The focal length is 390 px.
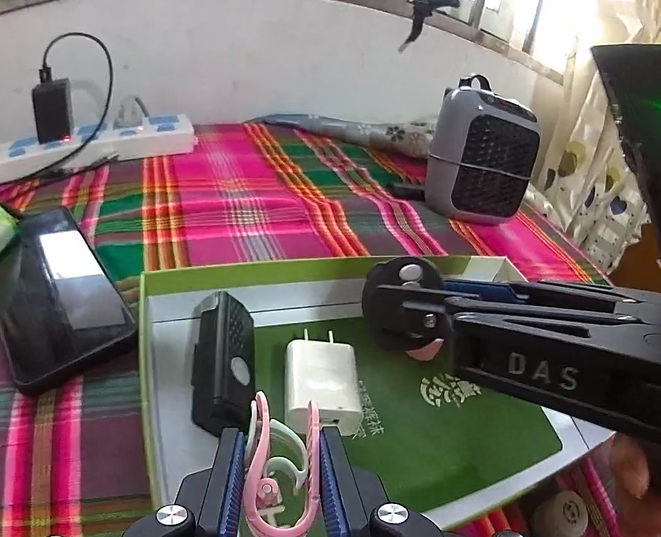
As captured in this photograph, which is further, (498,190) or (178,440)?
(498,190)

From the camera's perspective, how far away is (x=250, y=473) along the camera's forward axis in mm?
100

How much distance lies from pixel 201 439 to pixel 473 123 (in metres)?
0.313

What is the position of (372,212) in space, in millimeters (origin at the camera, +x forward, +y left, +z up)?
(330, -36, 48)

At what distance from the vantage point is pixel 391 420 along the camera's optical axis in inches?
6.85

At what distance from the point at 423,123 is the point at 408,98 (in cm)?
4.6

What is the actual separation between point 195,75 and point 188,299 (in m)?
0.383

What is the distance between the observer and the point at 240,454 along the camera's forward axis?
9.5 cm

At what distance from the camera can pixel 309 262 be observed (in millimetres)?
204

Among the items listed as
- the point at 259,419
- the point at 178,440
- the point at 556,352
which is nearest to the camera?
the point at 556,352

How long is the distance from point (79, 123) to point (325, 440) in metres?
0.509

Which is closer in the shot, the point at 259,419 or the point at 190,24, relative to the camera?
the point at 259,419

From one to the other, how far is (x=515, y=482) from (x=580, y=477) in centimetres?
5.6

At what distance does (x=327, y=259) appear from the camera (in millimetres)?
208

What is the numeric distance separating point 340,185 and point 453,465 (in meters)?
0.283

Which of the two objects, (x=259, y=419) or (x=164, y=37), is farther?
(x=164, y=37)

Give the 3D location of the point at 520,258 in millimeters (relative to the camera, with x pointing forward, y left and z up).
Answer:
(349, -184, 17)

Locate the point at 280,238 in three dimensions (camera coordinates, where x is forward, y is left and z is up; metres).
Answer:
(0.278, 0.035, 0.022)

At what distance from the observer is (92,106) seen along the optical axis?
16.08 inches

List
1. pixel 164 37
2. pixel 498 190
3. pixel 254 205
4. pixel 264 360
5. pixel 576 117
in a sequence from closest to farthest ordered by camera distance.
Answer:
pixel 264 360
pixel 254 205
pixel 498 190
pixel 164 37
pixel 576 117

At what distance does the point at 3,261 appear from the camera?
190mm

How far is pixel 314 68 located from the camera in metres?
0.492

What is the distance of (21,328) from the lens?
6.14 inches
